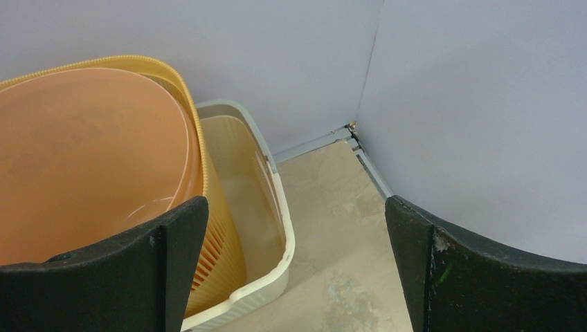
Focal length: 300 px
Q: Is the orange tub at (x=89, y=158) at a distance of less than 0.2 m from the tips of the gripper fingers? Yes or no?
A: no
